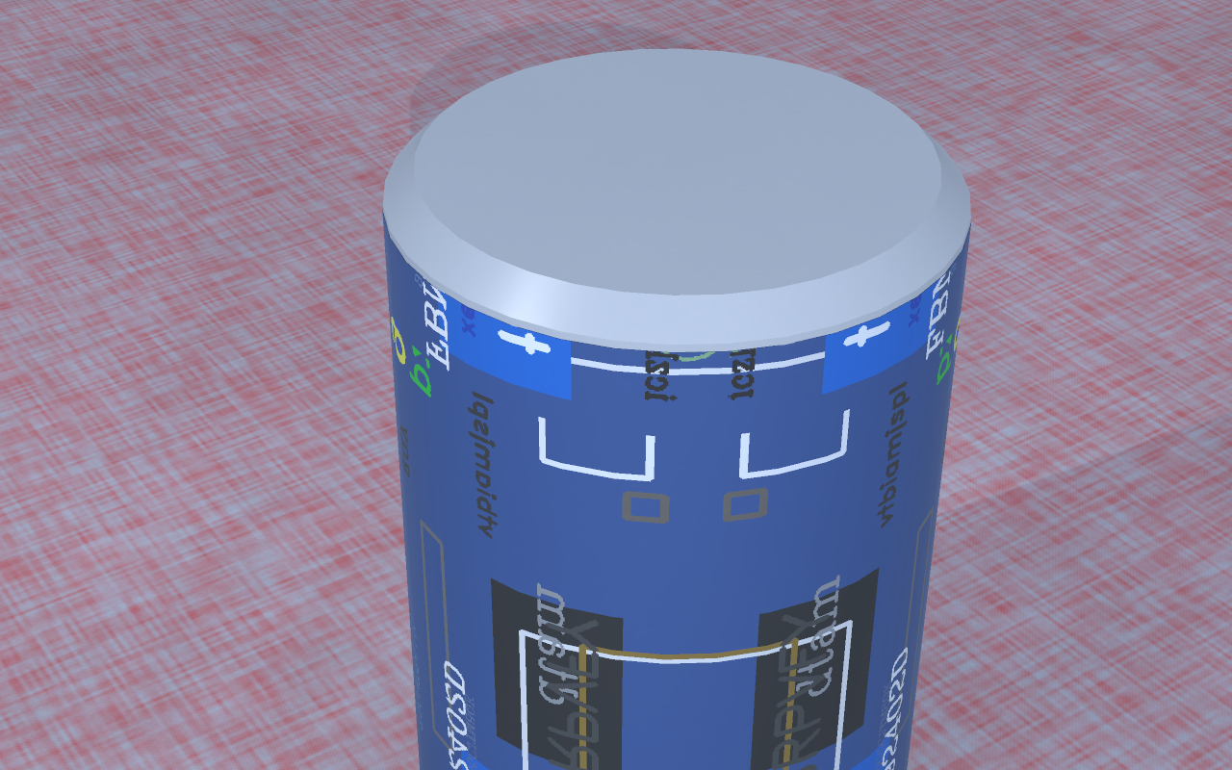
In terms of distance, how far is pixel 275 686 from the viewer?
0.335m

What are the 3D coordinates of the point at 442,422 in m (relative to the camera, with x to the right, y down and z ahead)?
(-0.021, 0.005, 0.249)

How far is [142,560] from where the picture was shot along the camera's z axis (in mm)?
362

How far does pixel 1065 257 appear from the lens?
1.487 feet

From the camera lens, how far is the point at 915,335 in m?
0.240

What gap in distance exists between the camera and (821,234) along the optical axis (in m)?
0.239

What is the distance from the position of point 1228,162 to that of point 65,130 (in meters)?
0.285

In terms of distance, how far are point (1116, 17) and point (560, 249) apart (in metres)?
0.369

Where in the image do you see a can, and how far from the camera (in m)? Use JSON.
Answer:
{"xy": [671, 414], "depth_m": 0.231}

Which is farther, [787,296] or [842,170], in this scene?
[842,170]

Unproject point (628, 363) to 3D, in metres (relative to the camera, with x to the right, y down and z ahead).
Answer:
(0.001, -0.002, 0.228)

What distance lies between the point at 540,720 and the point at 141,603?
115 mm

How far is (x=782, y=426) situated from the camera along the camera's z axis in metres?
0.234

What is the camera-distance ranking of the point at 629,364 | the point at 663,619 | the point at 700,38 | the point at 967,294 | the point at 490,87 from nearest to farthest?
1. the point at 629,364
2. the point at 663,619
3. the point at 490,87
4. the point at 967,294
5. the point at 700,38

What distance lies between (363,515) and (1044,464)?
13.0cm

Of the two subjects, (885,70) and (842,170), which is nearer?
(842,170)

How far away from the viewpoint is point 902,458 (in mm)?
250

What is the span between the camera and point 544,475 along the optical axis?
241mm
